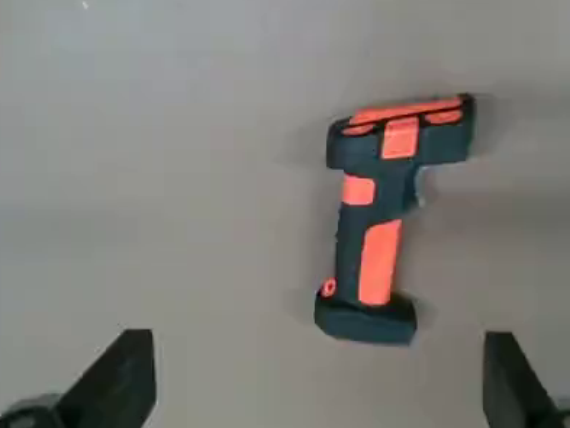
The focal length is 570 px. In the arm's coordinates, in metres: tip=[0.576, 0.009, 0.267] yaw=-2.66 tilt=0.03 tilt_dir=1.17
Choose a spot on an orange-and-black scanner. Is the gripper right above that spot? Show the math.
Orange-and-black scanner: at (383, 214)
Going straight down, the gripper lands at: (352, 183)
Error right in the image ≈ 0.021 m
Error up in the image ≈ -0.022 m
Image right, in the arm's axes = (cos(yaw), sin(yaw)) = (cos(-2.66), sin(-2.66)) = (-0.886, -0.463)
Image up, in the arm's axes = (-sin(yaw), cos(yaw)) = (0.463, -0.886)
Move = error right × image right + error up × image up = 0.021 × (-0.886, -0.463) + (-0.022) × (0.463, -0.886) = (-0.029, 0.010) m
New position = tip + move = (0.576, 0.009) + (-0.029, 0.010) = (0.547, 0.019) m
Length of the move = √((-0.029)² + 0.010²) = 0.031 m
Lined up (within 0.02 m)? 0.031 ≥ 0.02, so no
